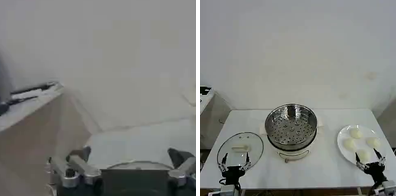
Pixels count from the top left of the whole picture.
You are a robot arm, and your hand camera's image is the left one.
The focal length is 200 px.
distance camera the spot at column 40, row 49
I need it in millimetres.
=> Maybe 772 millimetres.
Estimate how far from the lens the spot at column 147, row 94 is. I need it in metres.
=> Looks like 0.696 metres.
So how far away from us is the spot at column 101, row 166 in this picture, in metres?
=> The camera is 0.559 metres from the spot at column 101, row 166.
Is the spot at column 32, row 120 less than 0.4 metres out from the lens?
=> No
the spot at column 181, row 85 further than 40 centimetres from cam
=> Yes
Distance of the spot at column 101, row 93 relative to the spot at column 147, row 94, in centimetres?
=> Roughly 17.0 centimetres.
